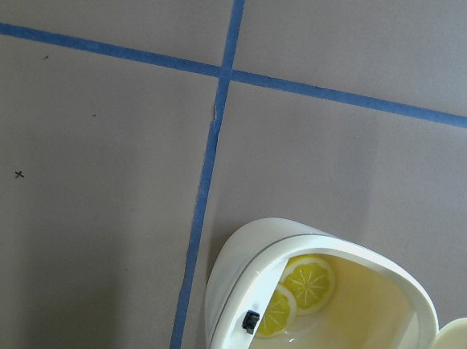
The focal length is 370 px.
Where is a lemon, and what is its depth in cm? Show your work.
Position in the image: (309, 277)
Opposite edges: (290, 291), (332, 269)
Span in the image = √((332 - 290)² + (291 - 269)²) = 47 px
True span ≈ 4.5 cm
Distance = focal length × true span / span in the image = 370 × 4.5 / 47 = 35.4 cm
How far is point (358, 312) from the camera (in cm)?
32.0
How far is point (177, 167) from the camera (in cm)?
34.8
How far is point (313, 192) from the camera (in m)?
0.36
